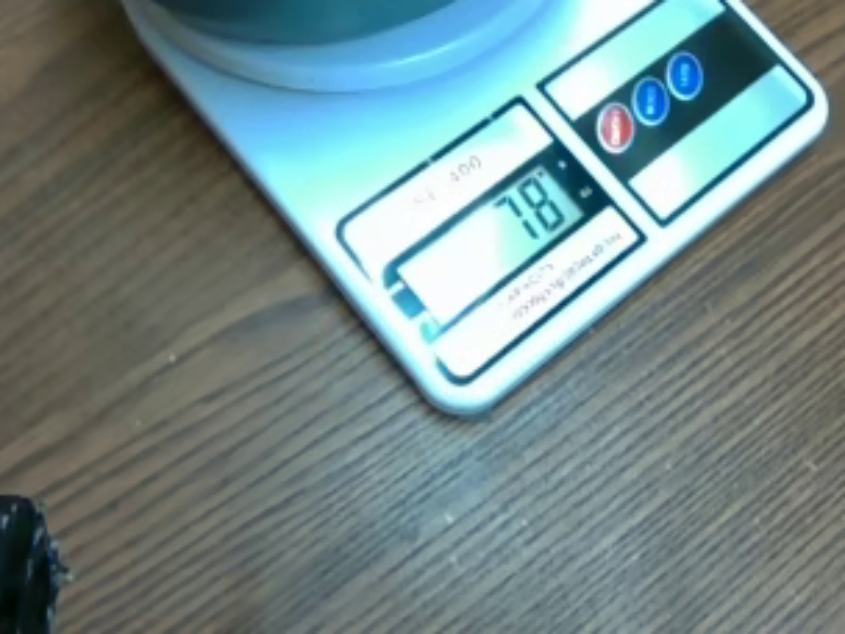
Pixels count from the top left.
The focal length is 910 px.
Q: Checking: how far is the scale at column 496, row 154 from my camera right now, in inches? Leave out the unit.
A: 10.0
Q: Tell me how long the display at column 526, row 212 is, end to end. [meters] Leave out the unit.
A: 0.050
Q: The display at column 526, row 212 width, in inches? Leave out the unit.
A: 0.8
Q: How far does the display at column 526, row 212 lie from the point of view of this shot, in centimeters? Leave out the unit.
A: 25.0
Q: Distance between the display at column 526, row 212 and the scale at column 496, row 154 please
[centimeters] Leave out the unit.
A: 1.9
